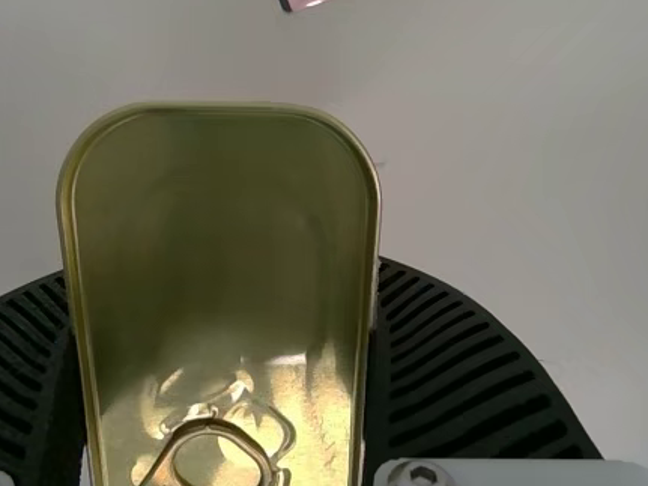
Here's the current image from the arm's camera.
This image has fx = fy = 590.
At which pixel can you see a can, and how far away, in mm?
(x=217, y=211), 101 millimeters
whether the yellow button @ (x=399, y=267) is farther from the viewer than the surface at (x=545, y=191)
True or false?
Not in the image
